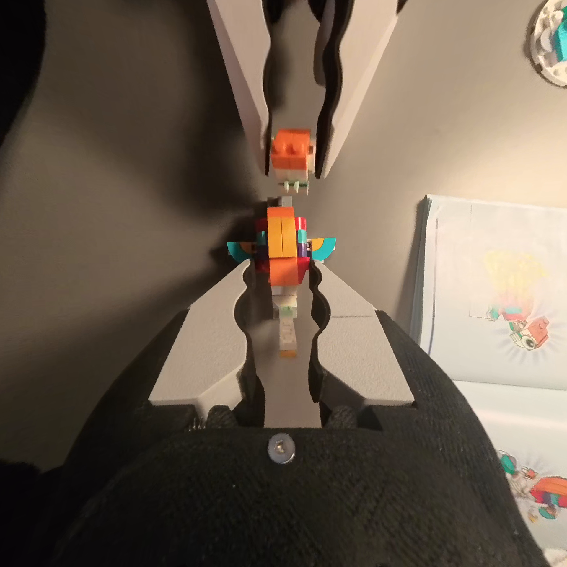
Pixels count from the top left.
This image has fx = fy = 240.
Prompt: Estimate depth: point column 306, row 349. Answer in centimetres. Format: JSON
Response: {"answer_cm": 17}

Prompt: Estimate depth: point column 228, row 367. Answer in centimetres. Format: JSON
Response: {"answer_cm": 7}

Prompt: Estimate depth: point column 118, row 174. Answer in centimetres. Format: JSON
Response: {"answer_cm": 16}

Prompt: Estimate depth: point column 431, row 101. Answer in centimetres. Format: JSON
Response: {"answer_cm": 16}

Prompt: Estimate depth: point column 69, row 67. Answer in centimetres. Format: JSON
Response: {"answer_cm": 16}

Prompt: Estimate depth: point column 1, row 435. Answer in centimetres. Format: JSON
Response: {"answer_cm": 16}

